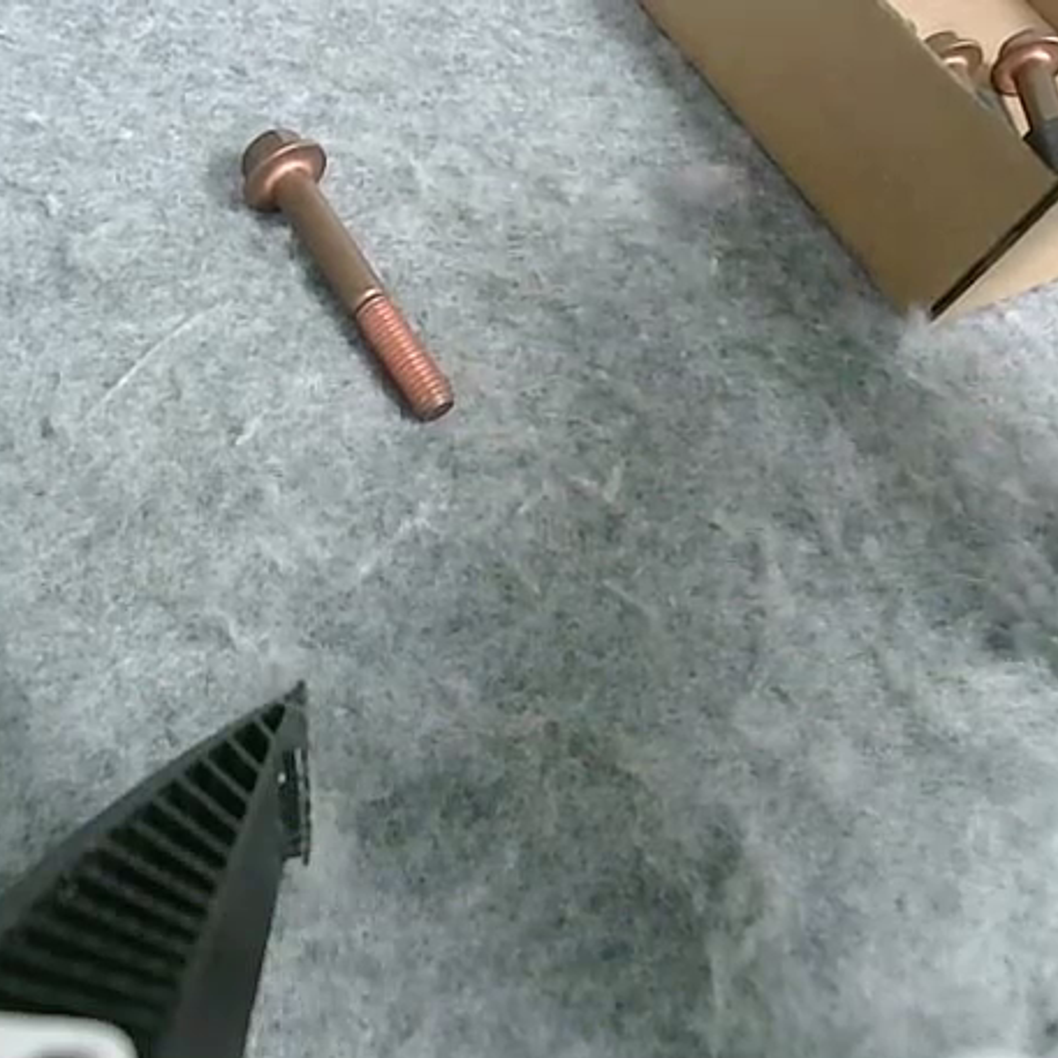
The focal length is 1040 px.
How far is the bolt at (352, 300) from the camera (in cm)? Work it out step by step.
Real size ≈ 7.6 cm
Edge pixels: (263, 136), (414, 415)
Size in the image = √((414 − 263)² + (415 − 136)²) = 317 px
Depth = focal length × real size / size in the image = 1040 × 7.6 / 317 = 24.9 cm
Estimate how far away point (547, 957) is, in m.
0.176
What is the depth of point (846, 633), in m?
0.220
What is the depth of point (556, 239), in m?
0.264
